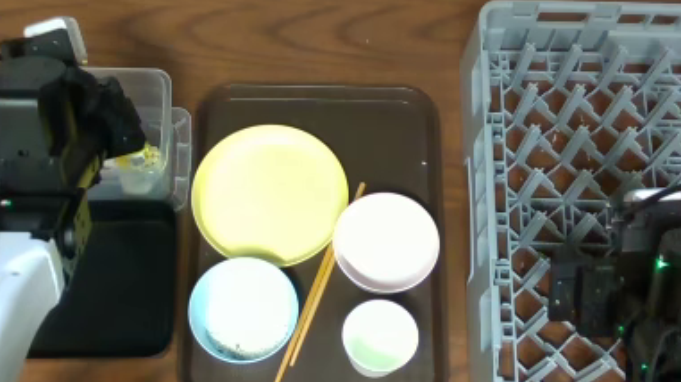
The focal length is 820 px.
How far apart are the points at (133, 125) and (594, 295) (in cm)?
42.9
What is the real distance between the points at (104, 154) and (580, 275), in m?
0.42
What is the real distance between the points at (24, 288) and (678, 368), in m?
0.46
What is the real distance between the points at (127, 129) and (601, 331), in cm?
45.5
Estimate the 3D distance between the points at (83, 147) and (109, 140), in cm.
4.7
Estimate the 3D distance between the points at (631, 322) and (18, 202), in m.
0.49
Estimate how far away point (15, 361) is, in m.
0.53
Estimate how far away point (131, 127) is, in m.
0.73
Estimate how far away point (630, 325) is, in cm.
65.8
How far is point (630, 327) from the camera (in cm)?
65.9
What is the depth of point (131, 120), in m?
0.73
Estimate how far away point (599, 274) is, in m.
0.69
